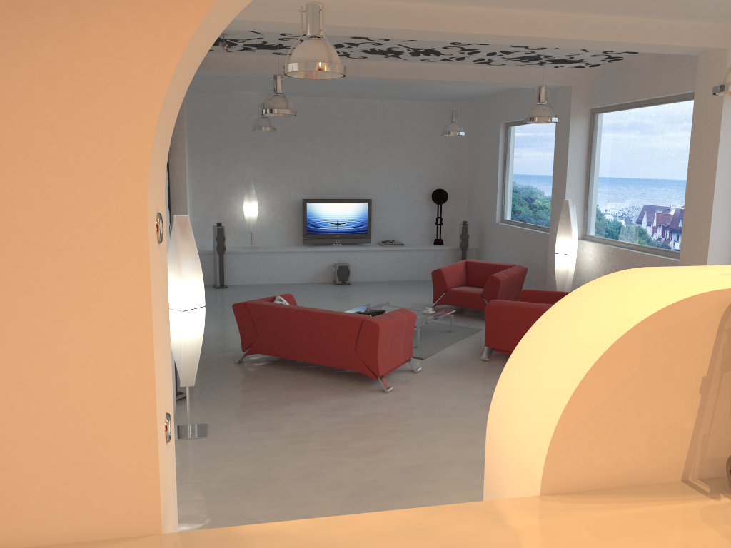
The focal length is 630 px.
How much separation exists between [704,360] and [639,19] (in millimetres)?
4400

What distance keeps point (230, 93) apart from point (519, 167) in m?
5.42

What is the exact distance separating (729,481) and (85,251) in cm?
234

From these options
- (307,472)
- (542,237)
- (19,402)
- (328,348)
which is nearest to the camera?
(19,402)

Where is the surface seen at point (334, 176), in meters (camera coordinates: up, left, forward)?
(1.91, 0.61, 12.43)

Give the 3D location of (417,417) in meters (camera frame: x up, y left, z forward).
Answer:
(-1.26, -0.46, 5.58)

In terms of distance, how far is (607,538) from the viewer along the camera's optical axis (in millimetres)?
2011

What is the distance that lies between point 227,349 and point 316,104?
6226mm

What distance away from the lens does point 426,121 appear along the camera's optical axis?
498 inches

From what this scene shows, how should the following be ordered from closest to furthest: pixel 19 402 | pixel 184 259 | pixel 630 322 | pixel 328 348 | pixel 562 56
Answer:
pixel 19 402
pixel 630 322
pixel 184 259
pixel 328 348
pixel 562 56

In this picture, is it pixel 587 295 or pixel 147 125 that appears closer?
pixel 147 125

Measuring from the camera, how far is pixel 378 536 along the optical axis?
201 centimetres

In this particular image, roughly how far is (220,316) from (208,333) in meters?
0.97

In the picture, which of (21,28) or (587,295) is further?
(587,295)

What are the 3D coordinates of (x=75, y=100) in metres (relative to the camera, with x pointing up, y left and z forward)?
(0.48, 0.81, 1.76)

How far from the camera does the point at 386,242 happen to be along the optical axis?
12539 mm

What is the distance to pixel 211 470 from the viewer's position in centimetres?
455

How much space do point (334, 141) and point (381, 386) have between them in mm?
7071

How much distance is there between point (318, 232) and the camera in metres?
12.3

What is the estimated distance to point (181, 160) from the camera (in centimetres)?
773

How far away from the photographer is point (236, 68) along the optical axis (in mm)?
7681

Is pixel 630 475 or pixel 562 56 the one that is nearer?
pixel 630 475

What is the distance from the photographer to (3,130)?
1.73m
